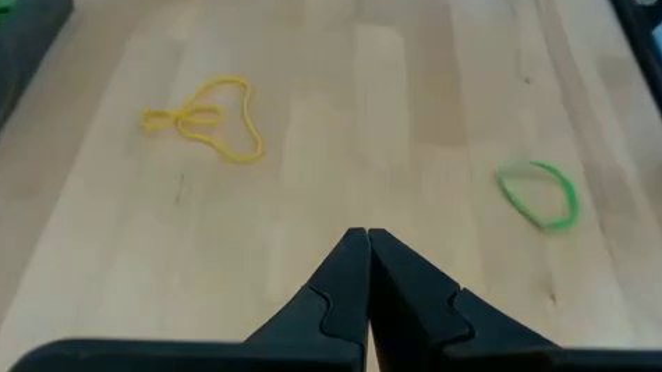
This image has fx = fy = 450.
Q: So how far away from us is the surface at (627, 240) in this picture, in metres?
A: 0.335 metres.
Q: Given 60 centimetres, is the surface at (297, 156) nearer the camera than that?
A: Yes.
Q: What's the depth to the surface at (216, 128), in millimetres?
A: 329 millimetres.
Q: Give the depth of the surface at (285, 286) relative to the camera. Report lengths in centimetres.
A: 27.6 centimetres.
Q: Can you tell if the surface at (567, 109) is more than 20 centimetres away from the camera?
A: Yes.
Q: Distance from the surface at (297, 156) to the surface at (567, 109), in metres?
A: 0.245 metres.
